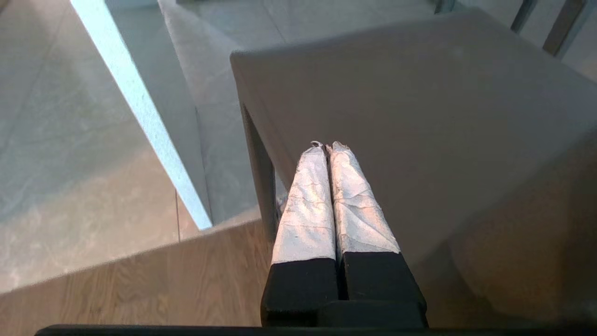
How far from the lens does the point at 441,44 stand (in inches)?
17.04

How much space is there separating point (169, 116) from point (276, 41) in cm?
113.5

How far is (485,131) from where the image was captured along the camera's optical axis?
12.83 inches

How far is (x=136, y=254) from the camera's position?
852mm

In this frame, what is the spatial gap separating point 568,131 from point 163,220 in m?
0.942

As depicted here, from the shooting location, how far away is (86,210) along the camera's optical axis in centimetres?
94.5

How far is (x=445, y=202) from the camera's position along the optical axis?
0.276 metres

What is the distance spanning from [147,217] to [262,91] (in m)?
0.735

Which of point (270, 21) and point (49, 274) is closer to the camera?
point (49, 274)

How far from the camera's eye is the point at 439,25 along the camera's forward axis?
1.519ft

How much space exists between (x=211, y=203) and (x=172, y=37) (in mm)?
1196

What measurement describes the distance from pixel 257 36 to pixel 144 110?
129.0cm

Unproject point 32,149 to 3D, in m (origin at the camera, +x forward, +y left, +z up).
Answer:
(1.128, 1.002, 0.084)

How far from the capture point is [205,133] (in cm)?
117.7

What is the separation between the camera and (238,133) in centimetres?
117.5

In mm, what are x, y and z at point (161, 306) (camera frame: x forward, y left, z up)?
(763, 349, -342)

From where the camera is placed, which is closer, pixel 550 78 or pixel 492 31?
pixel 550 78

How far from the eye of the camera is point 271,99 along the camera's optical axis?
366 millimetres

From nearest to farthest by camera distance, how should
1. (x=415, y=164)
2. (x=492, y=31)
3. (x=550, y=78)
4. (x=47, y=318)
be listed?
(x=415, y=164) → (x=550, y=78) → (x=492, y=31) → (x=47, y=318)

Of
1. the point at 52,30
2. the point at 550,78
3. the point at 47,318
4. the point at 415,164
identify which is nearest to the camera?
the point at 415,164

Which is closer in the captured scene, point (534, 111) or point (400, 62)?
point (534, 111)

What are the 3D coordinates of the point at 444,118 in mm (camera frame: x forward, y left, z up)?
(338, -162, 59)

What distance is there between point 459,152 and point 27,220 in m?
1.186
